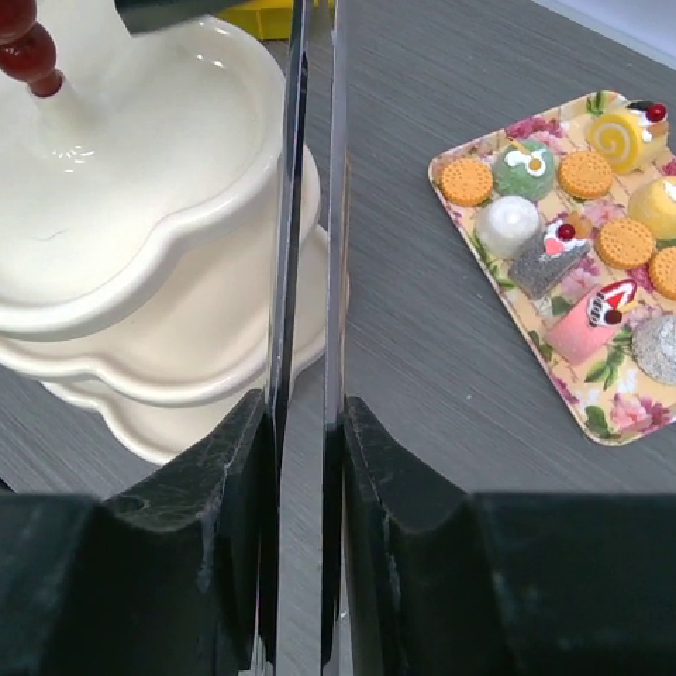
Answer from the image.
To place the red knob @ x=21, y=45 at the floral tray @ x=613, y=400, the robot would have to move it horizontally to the right in the image.
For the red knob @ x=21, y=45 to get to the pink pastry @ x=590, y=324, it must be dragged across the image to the right.
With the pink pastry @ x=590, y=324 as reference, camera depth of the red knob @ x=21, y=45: closer.
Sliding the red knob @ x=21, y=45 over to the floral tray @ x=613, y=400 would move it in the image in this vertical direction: down.
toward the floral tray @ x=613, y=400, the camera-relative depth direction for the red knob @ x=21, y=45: farther
